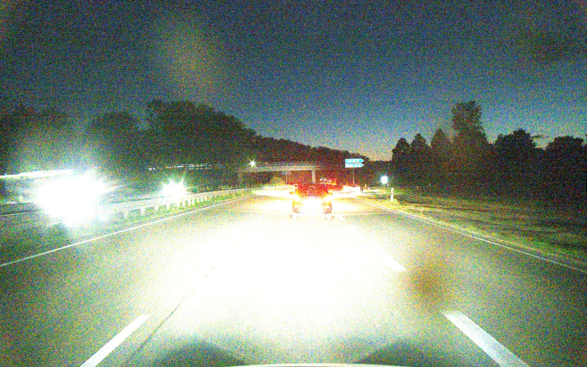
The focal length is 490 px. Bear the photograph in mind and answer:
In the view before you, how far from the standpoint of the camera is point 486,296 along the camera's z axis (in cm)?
688

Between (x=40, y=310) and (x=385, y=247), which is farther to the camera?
(x=385, y=247)

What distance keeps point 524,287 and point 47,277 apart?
7419 millimetres

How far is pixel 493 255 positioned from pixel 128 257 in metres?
7.66

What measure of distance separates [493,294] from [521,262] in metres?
3.24

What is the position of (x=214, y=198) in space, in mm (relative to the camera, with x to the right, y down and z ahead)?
(-6378, 1332, 37727)

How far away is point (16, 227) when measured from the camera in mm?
10872

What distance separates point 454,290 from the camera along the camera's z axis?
7.24 meters

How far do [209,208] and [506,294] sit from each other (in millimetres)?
22428

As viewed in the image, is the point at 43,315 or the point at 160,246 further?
the point at 160,246

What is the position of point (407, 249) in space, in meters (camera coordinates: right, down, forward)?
(2.60, 1.56, 11.68)

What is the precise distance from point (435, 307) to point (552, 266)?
432 cm

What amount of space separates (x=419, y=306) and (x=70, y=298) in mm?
4556

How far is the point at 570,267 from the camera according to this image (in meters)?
9.23

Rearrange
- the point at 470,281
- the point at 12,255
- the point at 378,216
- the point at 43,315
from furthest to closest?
the point at 378,216 → the point at 12,255 → the point at 470,281 → the point at 43,315

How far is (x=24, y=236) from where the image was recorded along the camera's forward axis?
501 inches

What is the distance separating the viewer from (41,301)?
6283 mm

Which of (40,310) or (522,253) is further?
(522,253)

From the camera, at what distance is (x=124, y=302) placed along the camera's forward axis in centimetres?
626

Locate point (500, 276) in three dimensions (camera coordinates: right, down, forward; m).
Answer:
(3.43, 1.54, 8.39)

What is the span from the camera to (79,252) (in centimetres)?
1055

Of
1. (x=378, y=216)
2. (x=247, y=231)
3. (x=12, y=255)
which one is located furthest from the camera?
(x=378, y=216)

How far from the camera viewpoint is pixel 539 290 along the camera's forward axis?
7.26m
